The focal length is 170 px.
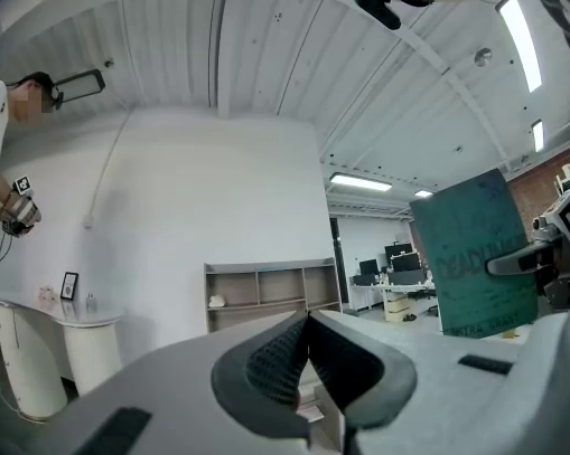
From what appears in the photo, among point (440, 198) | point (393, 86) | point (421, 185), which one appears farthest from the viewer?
point (421, 185)

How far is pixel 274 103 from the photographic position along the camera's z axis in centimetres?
153.8

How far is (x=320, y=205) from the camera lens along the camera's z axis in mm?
1460

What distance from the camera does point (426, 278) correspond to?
211.3cm

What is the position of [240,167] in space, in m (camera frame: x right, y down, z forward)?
(-0.378, -0.503, 1.361)

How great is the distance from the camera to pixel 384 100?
1.417m

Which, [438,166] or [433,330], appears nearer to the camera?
[433,330]

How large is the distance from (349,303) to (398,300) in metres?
1.228

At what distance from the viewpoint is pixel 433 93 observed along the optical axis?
116.8 centimetres

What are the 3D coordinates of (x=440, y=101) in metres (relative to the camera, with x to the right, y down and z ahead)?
(1.795, -1.541, 1.230)

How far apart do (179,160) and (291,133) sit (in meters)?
1.094

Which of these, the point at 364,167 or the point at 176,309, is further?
the point at 364,167

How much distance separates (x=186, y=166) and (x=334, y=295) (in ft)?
5.020

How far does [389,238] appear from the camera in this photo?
14.970 feet

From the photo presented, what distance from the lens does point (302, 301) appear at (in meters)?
1.090

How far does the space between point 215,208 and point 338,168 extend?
218.6 cm

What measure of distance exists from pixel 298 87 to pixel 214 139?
941mm

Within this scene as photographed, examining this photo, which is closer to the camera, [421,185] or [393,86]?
[393,86]

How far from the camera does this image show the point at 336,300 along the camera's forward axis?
1133 millimetres

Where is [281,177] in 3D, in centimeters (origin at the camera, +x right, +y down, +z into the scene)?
(-3.3, -43.8, 143.8)

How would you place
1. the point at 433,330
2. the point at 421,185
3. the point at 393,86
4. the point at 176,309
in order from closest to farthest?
the point at 176,309, the point at 393,86, the point at 433,330, the point at 421,185

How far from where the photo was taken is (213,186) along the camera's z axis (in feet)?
4.114

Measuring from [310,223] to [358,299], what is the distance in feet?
11.077
